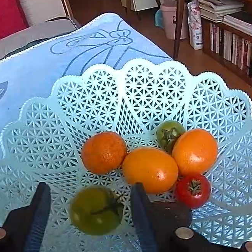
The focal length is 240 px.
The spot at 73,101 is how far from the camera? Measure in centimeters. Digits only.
24.2
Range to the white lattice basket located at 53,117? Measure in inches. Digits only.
8.9
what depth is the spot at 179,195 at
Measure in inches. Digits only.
6.6
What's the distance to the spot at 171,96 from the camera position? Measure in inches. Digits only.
9.6
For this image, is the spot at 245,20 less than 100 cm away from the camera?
no
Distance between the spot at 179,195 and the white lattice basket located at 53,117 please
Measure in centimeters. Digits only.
14.1
